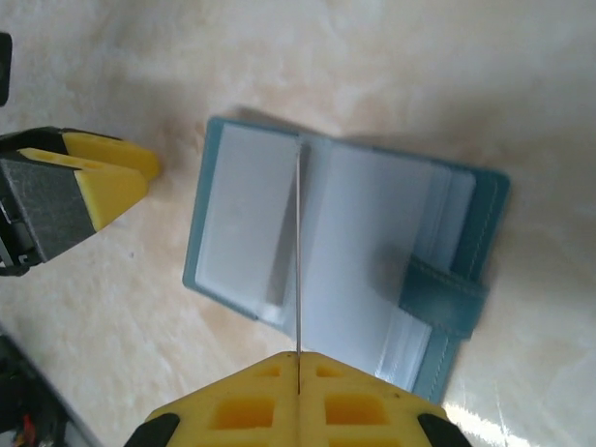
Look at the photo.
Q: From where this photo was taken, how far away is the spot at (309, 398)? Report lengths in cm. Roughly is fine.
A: 7
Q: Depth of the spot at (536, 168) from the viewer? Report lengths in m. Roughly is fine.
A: 0.14
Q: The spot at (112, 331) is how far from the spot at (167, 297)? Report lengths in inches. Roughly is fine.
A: 4
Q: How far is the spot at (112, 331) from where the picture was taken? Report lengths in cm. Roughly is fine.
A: 32
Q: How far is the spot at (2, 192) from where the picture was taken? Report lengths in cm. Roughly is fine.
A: 20
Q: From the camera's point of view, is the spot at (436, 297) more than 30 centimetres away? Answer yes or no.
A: No
